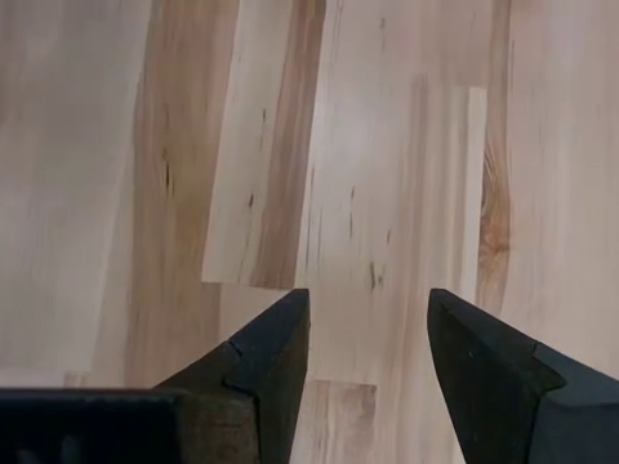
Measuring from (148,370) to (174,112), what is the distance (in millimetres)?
124

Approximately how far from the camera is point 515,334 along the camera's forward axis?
76 mm

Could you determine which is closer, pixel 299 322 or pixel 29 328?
pixel 299 322

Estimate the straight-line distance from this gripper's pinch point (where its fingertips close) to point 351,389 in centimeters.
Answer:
10.1

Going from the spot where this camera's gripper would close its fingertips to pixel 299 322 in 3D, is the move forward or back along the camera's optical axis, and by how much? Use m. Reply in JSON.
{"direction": "back", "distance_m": 0.022}

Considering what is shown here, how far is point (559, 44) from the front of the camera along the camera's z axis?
0.21m

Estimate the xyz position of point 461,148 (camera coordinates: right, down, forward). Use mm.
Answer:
(77, -42, 207)

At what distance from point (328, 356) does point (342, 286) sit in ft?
0.11

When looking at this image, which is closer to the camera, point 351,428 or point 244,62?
point 351,428

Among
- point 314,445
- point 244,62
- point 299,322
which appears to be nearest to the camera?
point 299,322

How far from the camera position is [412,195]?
205mm

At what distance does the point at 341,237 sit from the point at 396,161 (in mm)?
47

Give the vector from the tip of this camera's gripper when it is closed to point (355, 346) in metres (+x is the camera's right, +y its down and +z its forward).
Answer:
(0.005, 0.034, 0.088)

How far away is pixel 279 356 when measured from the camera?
7.0cm

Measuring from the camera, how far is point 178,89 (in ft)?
0.70

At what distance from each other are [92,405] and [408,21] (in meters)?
0.23

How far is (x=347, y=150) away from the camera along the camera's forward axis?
208 mm

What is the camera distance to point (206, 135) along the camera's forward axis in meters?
0.21

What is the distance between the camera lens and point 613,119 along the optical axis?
8.17 inches

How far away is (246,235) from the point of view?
0.669 feet

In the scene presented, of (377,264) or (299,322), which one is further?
(377,264)

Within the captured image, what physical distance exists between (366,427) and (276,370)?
0.14m

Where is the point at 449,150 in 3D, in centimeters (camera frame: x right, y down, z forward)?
(7.1, -4.1, 20.7)

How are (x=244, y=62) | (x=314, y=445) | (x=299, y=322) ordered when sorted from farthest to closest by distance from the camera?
1. (x=244, y=62)
2. (x=314, y=445)
3. (x=299, y=322)

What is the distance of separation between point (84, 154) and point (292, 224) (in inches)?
4.21

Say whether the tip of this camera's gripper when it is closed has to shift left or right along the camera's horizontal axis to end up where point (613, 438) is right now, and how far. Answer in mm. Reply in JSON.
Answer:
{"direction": "right", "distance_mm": 16}

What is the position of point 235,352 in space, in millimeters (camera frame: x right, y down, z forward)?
(-12, 20, 71)
